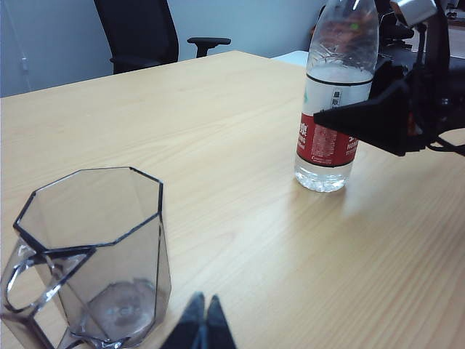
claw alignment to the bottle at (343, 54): 101 mm right, 30 mm up.
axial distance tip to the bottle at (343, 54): 249 mm.
